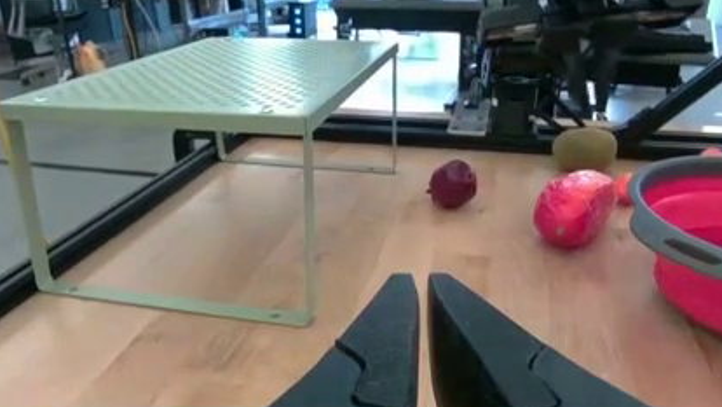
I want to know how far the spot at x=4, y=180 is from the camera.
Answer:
About 2904 millimetres.
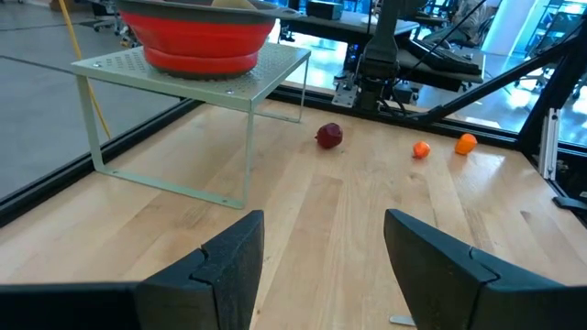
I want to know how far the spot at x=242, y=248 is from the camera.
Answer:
About 77 millimetres.
